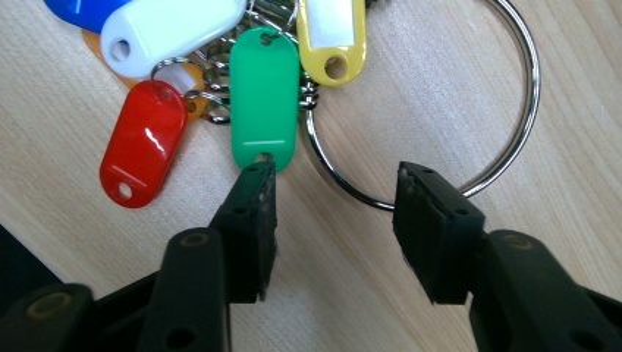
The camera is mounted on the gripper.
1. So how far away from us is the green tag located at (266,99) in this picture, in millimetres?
That's 102 millimetres.
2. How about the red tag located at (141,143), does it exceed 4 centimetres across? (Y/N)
N
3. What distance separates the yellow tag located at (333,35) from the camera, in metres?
The camera is 0.099 metres from the yellow tag located at (333,35).
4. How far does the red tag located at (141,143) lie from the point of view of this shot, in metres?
Roughly 0.105 metres.
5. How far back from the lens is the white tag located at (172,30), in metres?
The camera is 0.094 metres from the white tag located at (172,30).
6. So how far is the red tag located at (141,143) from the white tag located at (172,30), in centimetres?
approx 3.7 centimetres
